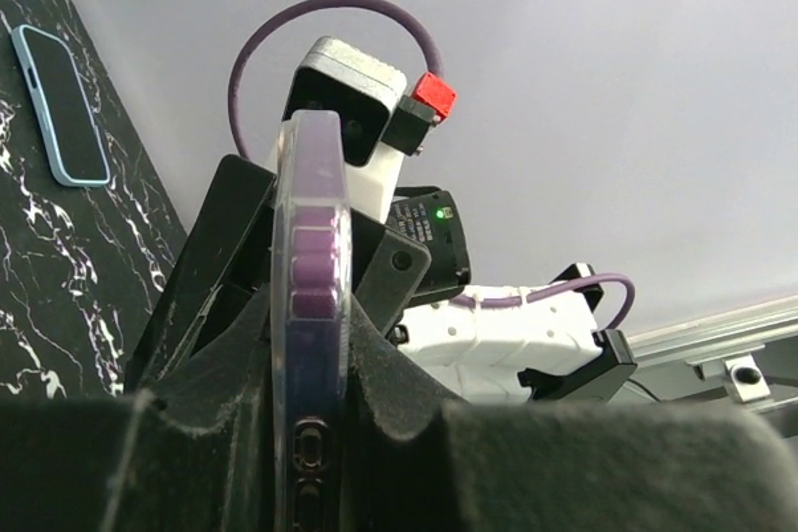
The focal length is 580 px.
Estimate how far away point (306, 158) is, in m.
0.105
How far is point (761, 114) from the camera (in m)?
0.664
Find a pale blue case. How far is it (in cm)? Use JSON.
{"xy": [61, 175], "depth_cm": 50.4}
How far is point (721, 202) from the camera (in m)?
0.711
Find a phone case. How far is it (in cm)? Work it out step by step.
Location: (310, 267)
Endpoints: (271, 324), (349, 324)
Span in the image = 349 - 271 = 78 px
Actual span ≈ 1.2 cm
Distance = focal length · actual span / span in the image = 580 · 1.2 / 78 = 8.9 cm
